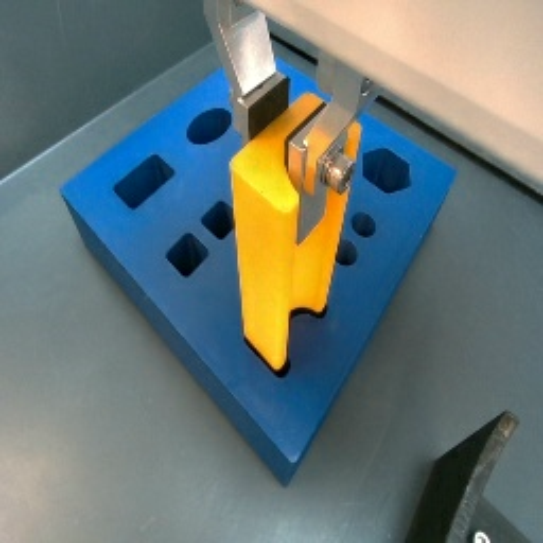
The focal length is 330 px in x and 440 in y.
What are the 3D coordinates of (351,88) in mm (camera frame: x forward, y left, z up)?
(97, -25, 40)

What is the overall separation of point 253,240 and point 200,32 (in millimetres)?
385

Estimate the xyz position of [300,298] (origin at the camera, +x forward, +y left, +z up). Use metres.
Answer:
(0.194, -0.020, -0.012)

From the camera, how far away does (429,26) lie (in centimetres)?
6.2

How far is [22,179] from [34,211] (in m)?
0.04

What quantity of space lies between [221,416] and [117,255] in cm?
10.9

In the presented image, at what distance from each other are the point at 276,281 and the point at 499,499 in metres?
0.19

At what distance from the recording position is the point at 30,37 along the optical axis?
12.08 inches

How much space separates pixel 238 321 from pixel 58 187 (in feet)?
0.77

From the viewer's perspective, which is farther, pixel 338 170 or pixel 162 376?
pixel 162 376

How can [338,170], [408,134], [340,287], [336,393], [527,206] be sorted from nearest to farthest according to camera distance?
[338,170] → [336,393] → [340,287] → [527,206] → [408,134]

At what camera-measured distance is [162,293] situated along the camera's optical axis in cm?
21.1

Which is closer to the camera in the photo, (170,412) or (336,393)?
(336,393)

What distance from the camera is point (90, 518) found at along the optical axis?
0.20 meters

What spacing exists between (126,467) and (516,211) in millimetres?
383

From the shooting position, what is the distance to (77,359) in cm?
24.2

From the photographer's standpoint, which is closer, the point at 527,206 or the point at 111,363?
the point at 111,363

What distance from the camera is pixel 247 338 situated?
7.71 inches

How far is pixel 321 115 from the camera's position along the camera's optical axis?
108 mm

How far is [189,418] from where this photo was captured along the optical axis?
0.740ft

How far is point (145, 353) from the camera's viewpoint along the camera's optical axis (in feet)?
0.81

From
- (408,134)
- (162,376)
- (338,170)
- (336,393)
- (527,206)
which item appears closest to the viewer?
(338,170)

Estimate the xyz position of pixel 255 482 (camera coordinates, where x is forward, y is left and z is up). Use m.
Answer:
(0.209, 0.006, -0.101)
